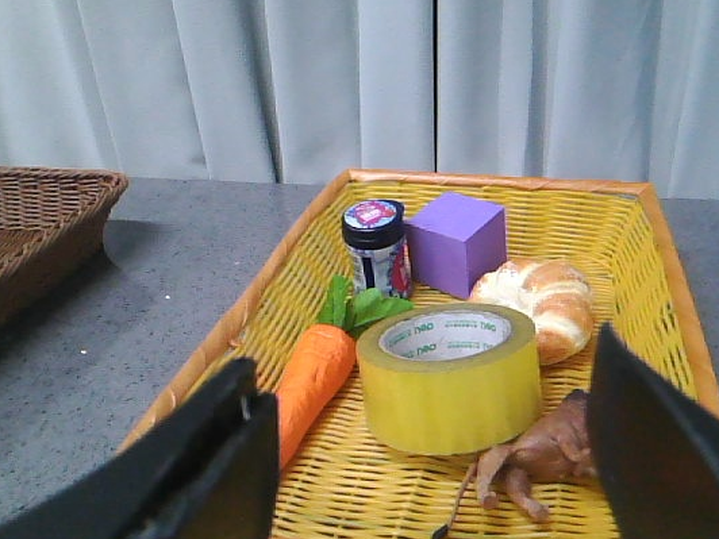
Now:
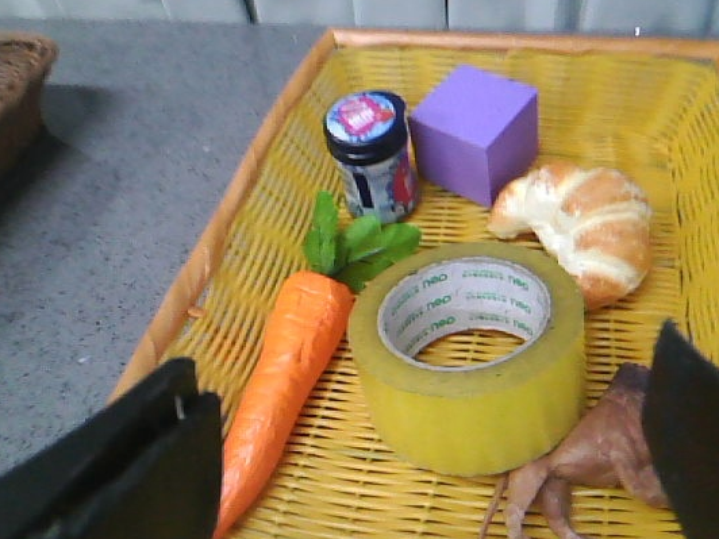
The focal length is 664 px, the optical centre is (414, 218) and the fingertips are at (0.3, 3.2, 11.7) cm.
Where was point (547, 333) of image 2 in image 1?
[508, 341]
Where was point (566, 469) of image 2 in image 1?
[524, 453]
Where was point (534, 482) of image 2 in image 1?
[499, 459]
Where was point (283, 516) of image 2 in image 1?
[294, 499]
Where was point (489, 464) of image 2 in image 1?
[464, 443]
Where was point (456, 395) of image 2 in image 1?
[439, 371]
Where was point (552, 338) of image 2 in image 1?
[511, 342]
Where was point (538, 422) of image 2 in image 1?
[501, 407]
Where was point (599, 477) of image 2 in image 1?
[551, 466]
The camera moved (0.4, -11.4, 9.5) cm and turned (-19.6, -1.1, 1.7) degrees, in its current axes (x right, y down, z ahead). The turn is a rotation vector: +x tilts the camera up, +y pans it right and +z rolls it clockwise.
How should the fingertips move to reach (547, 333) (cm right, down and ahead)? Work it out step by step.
Match in image 1: (508, 341)
Lens distortion: small
With the camera's turn undone = (508, 341) rotated by (19.6, 1.1, -1.7) degrees = (521, 109)
Shift in y = 109 - 333 = -224 px
Pixels from centre = 109 - 218 = -109 px
Depth = (focal length * move down - pixels from centre * move ahead) / shift = (664 * (-11.4) - (-109) * 9.5) / (-224) = (-7569.6 - (-1035.5)) / (-224) = -6534.1 / (-224) = 29.2 cm
Right of the camera = (x - centre x) * depth / focal length = (547 - 414) * 29.2 / 664 = 5.8 cm
Down from the camera = (y - centre y) * depth / focal length = (333 - 218) * 29.2 / 664 = 5.1 cm
From the fingertips = (right, down, depth) - fingertips = (5.8, 5.1, 29.2) - (0.3, 3.2, 11.7) = (5.5, 1.9, 17.5) cm
Between the fingers? no
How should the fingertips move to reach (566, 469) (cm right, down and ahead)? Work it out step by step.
Match in image 1: (524, 453)
Lens distortion: small
With the camera's turn undone = (524, 453) rotated by (19.6, 1.1, -1.7) degrees = (534, 214)
Shift in y = 214 - 469 = -255 px
Pixels from centre = 214 - 218 = -4 px
Depth = (focal length * move down - pixels from centre * move ahead) / shift = (664 * (-11.4) - (-4) * 9.5) / (-255) = (-7569.6 - (-38)) / (-255) = -7531.6 / (-255) = 29.5 cm
Right of the camera = (x - centre x) * depth / focal length = (566 - 414) * 29.5 / 664 = 6.8 cm
Down from the camera = (y - centre y) * depth / focal length = (469 - 218) * 29.5 / 664 = 11.2 cm
From the fingertips = (right, down, depth) - fingertips = (6.8, 11.2, 29.5) - (0.3, 3.2, 11.7) = (6.5, 8.0, 17.8) cm
Between the fingers? no
